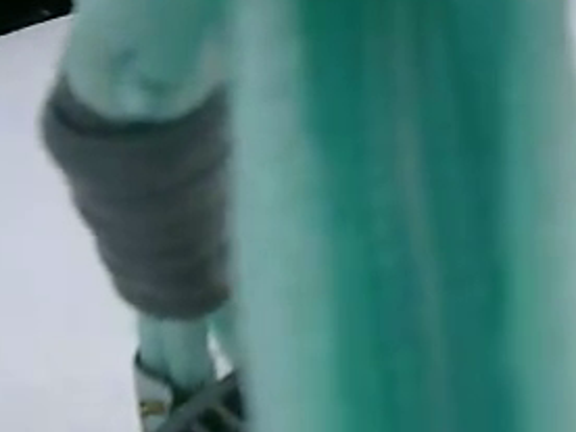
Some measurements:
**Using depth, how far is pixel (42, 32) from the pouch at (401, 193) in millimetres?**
434 mm

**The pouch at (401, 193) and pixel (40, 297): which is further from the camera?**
Pixel (40, 297)

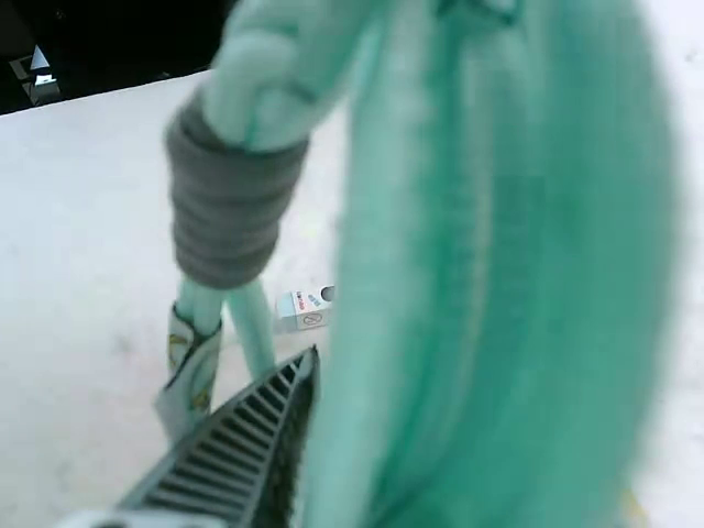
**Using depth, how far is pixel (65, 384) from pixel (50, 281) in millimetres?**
76 mm

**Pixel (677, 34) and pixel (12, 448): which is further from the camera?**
Pixel (677, 34)

